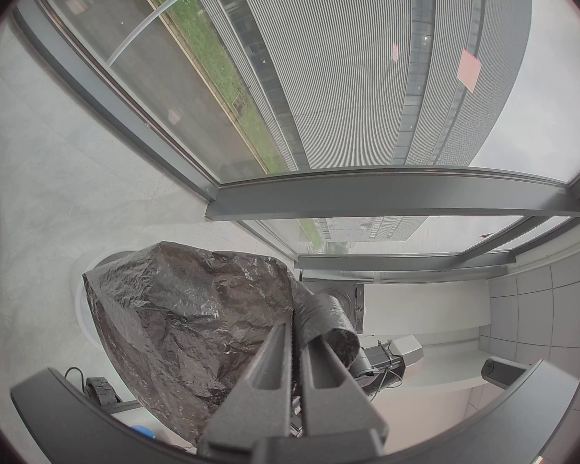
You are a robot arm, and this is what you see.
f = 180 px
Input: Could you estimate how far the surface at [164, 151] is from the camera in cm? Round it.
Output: ~47 cm
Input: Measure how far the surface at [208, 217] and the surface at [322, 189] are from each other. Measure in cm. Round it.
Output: ~48 cm
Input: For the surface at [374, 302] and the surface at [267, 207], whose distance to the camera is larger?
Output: the surface at [374, 302]
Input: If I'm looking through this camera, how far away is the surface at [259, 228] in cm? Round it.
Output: ~112 cm
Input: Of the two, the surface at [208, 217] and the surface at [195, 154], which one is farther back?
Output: the surface at [208, 217]
